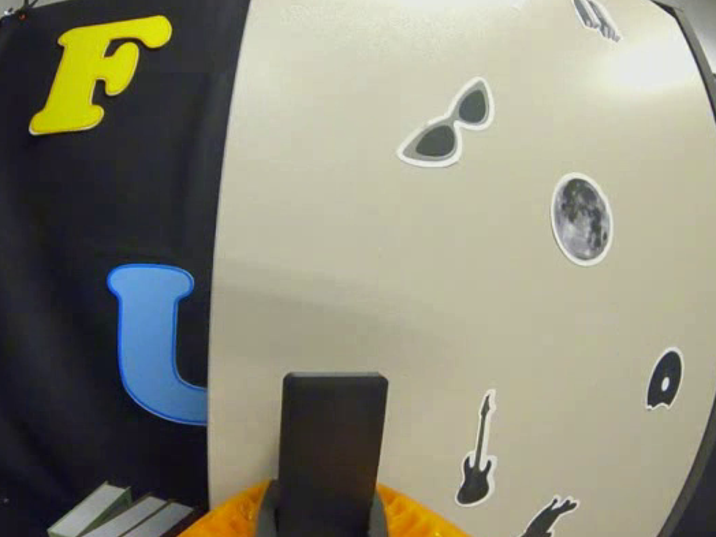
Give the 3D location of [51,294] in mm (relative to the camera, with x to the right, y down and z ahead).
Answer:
(-549, 44, 670)

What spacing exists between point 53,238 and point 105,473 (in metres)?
0.518

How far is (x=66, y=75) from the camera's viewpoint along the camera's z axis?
69.0 cm

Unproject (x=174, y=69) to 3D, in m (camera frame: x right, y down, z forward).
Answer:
(-0.334, -0.439, 0.716)

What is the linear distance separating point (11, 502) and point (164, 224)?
2.714 feet

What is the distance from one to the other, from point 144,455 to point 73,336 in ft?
0.919

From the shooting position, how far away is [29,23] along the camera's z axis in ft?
2.256

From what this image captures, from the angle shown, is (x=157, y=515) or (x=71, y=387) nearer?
(x=157, y=515)

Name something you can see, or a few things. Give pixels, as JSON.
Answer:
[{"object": "door", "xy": [477, 294]}, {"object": "moon", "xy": [582, 219]}, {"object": "cat", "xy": [540, 528]}, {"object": "guitar", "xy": [477, 463]}]

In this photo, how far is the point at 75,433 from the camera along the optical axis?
0.660m

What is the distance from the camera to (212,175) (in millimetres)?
713

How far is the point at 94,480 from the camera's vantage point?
2.168 ft

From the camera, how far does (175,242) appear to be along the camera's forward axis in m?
0.701

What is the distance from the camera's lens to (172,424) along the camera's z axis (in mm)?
684

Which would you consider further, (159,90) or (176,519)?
(159,90)

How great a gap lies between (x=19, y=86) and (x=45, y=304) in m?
0.551

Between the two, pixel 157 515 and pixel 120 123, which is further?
pixel 120 123

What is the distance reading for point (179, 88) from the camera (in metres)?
0.715
